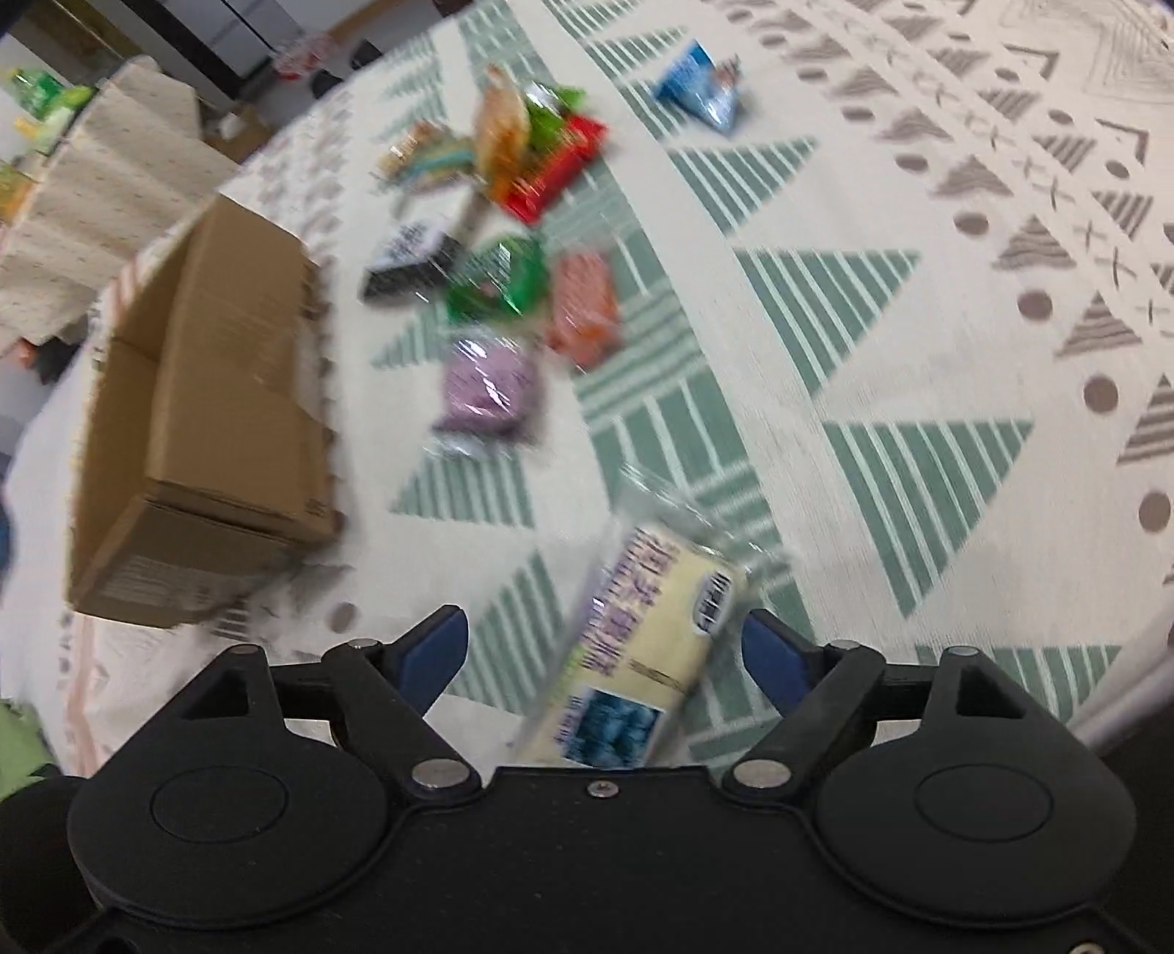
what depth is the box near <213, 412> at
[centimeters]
approximately 18.7 centimeters

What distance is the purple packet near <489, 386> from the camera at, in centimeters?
approximately 21.3 centimeters

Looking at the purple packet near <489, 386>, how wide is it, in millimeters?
approximately 43 millimeters

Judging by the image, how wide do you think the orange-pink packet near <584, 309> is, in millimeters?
approximately 30 millimeters

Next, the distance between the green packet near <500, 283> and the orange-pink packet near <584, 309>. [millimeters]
approximately 40 millimeters

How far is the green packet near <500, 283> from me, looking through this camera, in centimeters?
approximately 22.3 centimeters

